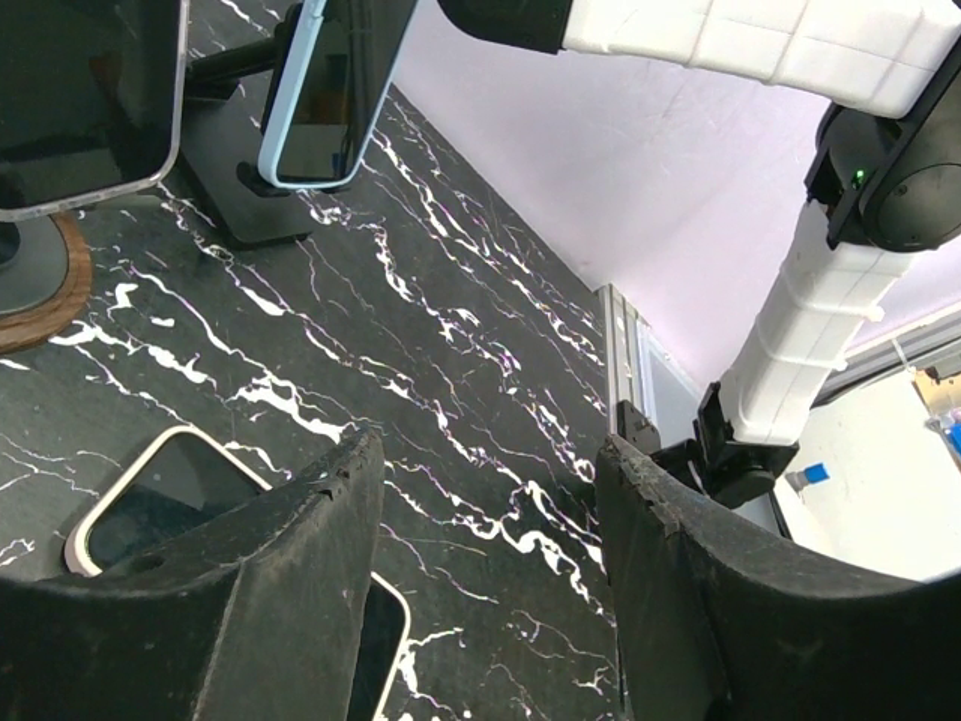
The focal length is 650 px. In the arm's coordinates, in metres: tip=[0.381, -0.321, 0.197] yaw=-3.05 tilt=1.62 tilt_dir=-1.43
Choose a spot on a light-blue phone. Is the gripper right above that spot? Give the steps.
Light-blue phone: pixel (329, 90)
Spot straight below the gripper: (125, 642)
Error right in the image ≈ -0.040 m (measured in the arm's xy plane; from this camera angle, the point appears right of the landing spot)
Error up in the image ≈ 0.245 m
Image right, in the arm's axes = (cos(yaw), sin(yaw)) = (cos(-3.05), sin(-3.05)) = (-0.996, -0.091)
Image up, in the arm's axes = (-sin(yaw), cos(yaw)) = (0.091, -0.996)
Move = error right * image right + error up * image up = -0.040 * (-0.996, -0.091) + 0.245 * (0.091, -0.996) = (0.062, -0.240) m
Target = tip + move = (0.381, -0.321) + (0.062, -0.240) = (0.443, -0.561) m
Length of the move = sqrt(0.062^2 + (-0.240)^2) = 0.248 m
Lined up (within 0.02 m)? 0.248 >= 0.02, so no
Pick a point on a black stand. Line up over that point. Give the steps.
Black stand: pixel (259, 211)
Spot straight below the gripper: (125, 642)
Error right in the image ≈ -0.024 m (measured in the arm's xy plane; from this camera angle, the point appears right of the landing spot)
Error up in the image ≈ 0.242 m
Image right, in the arm's axes = (cos(yaw), sin(yaw)) = (cos(-3.05), sin(-3.05)) = (-0.996, -0.091)
Image up, in the arm's axes = (-sin(yaw), cos(yaw)) = (0.091, -0.996)
Move = error right * image right + error up * image up = -0.024 * (-0.996, -0.091) + 0.242 * (0.091, -0.996) = (0.046, -0.239) m
Target = tip + move = (0.381, -0.321) + (0.046, -0.239) = (0.427, -0.560) m
Length of the move = sqrt(0.046^2 + (-0.239)^2) = 0.243 m
Lined up already (within 0.02 m)? 0.243 >= 0.02, so no
